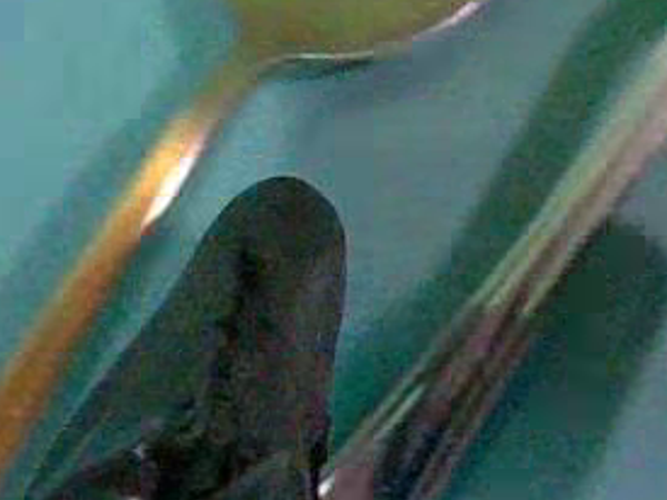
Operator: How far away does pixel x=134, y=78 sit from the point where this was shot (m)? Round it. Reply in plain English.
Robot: Depth: 0.12 m.
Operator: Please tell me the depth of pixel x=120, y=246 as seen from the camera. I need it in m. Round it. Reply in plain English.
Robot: Roughly 0.12 m from the viewpoint.
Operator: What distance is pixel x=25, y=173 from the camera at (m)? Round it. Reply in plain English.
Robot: It's about 0.12 m away.
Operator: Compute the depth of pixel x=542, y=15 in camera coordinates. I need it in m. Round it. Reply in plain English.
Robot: The camera is 0.11 m from pixel x=542, y=15.
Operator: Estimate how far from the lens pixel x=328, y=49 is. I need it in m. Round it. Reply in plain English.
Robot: Estimated at 0.11 m.
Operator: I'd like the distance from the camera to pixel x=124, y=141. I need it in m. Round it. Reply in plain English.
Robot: About 0.12 m.
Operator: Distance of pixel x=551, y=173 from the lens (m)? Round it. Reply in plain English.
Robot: It's roughly 0.11 m from the lens.
